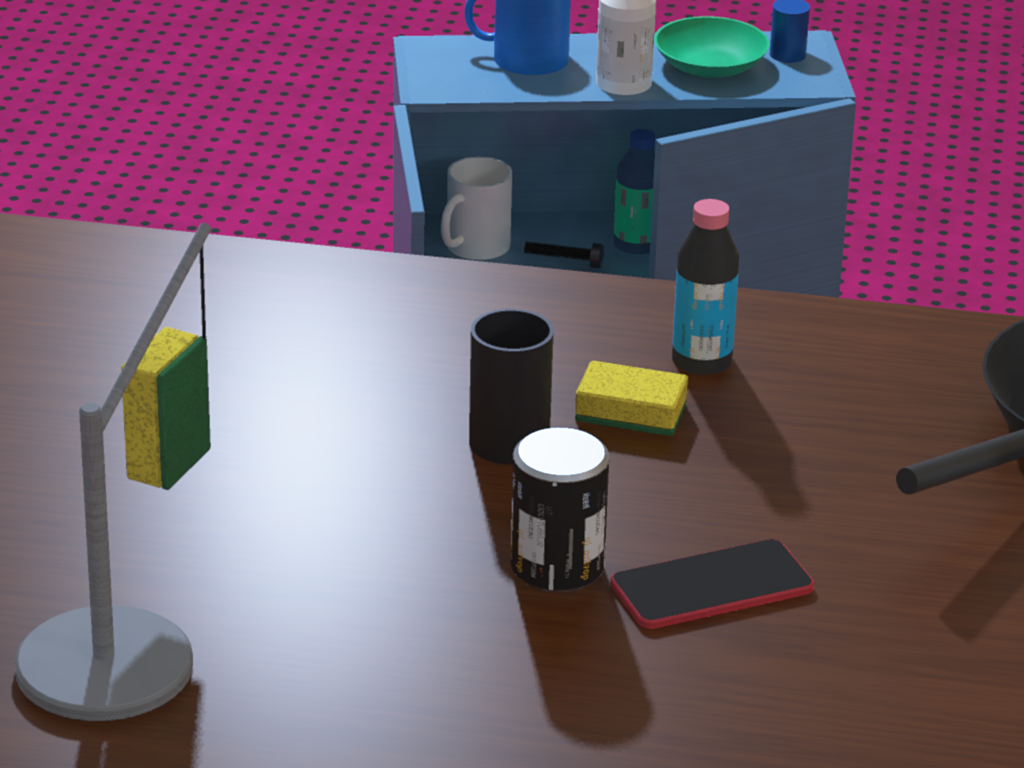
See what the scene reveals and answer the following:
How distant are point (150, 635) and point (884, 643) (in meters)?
0.559

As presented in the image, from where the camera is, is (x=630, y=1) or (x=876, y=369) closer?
(x=876, y=369)

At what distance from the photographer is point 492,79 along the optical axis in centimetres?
373.4

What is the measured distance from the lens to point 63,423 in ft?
8.866

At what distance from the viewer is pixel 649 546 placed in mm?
2567

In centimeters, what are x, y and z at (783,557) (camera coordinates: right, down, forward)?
(21.5, 13.7, 254.3)

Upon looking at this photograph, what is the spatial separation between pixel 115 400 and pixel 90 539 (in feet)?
0.350

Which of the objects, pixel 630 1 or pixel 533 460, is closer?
pixel 533 460

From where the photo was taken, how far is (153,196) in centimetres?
500.6

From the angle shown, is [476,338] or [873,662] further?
[476,338]

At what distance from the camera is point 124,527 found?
257.3 centimetres

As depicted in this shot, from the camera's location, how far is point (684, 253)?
9.016 feet

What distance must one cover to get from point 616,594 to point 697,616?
7.0 cm

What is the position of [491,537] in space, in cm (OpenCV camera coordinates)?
(-1.6, 12.3, 257.3)

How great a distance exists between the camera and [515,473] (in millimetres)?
2478

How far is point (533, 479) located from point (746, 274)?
133.8cm

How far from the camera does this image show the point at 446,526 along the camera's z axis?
2584 mm
